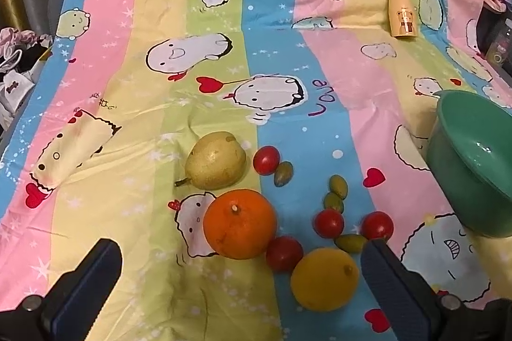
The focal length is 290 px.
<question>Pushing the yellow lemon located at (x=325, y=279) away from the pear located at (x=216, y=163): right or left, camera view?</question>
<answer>Right.</answer>
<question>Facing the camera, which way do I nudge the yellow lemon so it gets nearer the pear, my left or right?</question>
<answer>Right.</answer>
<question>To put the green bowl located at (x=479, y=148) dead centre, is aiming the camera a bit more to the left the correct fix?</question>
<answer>No.</answer>
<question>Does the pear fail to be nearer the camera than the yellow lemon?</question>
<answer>Yes.</answer>
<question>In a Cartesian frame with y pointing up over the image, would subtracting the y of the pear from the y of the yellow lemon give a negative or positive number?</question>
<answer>Negative.</answer>
